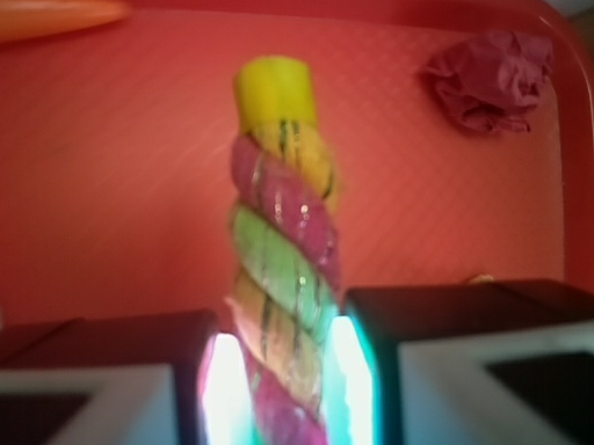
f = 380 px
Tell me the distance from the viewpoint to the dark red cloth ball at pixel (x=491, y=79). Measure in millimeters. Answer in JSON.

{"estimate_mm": 144}

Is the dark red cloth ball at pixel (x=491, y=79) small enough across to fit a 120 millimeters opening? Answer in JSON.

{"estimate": true}

